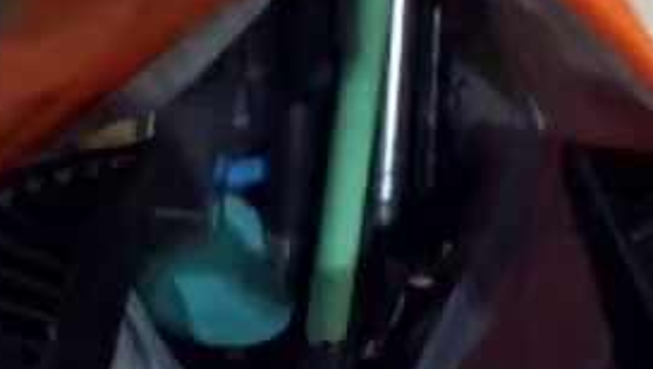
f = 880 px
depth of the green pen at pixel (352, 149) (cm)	18.4
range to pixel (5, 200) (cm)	15.3
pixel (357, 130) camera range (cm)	18.3
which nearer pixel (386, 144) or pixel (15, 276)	pixel (15, 276)
